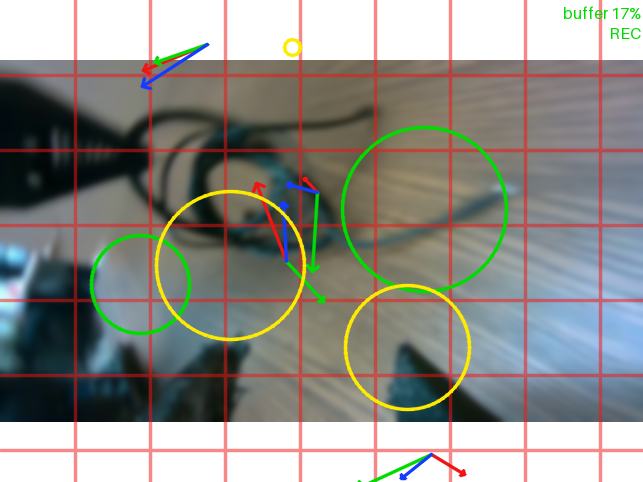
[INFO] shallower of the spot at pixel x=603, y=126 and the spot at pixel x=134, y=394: spot at pixel x=603, y=126
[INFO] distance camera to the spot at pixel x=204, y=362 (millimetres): 77
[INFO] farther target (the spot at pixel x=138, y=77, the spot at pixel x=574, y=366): spot at pixel x=138, y=77
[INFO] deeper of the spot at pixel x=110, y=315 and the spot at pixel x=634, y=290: spot at pixel x=110, y=315
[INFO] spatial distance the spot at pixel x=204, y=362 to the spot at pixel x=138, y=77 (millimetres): 956
